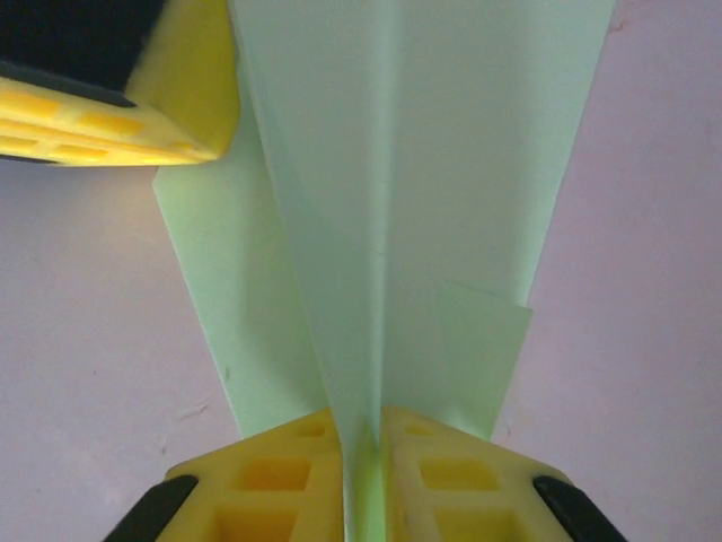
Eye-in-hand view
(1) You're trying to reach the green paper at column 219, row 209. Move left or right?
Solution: Left.
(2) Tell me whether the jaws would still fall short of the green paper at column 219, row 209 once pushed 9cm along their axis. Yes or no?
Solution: No.
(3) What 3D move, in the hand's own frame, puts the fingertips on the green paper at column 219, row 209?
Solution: Left 3.7cm, up 3.6cm, forward 3.7cm.
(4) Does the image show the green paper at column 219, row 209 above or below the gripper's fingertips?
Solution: Above.
